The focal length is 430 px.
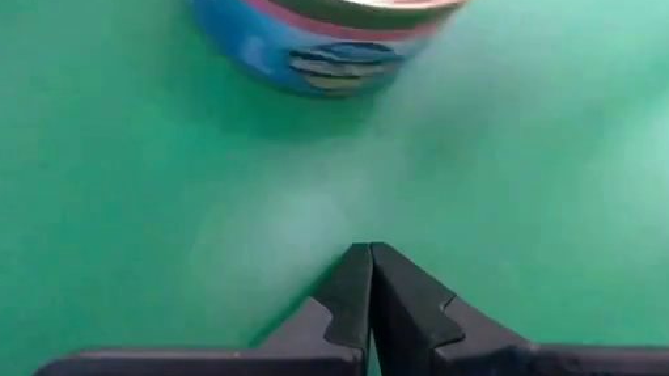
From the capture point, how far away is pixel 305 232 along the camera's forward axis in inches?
4.37

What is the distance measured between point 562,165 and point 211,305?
116 millimetres

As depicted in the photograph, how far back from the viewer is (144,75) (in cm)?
11.1

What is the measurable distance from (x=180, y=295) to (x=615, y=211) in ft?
0.45

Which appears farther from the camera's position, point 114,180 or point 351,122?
point 351,122

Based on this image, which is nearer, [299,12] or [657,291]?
[299,12]

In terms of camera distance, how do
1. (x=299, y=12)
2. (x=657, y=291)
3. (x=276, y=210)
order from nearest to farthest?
(x=299, y=12) → (x=276, y=210) → (x=657, y=291)

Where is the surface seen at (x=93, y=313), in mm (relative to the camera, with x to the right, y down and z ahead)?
(-53, 28, 92)

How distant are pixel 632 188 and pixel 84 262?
0.544 ft

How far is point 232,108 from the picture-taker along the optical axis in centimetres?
11.4

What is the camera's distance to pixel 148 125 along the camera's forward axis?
107 millimetres

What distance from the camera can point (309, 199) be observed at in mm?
113

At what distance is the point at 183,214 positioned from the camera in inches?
4.05

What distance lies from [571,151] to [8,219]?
0.526ft

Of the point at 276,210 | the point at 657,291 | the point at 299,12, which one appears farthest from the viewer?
the point at 657,291

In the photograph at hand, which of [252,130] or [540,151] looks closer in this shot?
[252,130]

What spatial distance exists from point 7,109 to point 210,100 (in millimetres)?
47

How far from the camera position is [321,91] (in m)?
0.12

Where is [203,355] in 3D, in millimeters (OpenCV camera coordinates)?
(-11, 14, 34)

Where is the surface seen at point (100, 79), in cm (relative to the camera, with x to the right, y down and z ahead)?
(-6.0, -2.8, 10.8)

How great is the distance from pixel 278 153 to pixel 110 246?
46 mm

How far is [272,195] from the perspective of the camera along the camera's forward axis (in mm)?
110

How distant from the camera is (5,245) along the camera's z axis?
9.2 cm
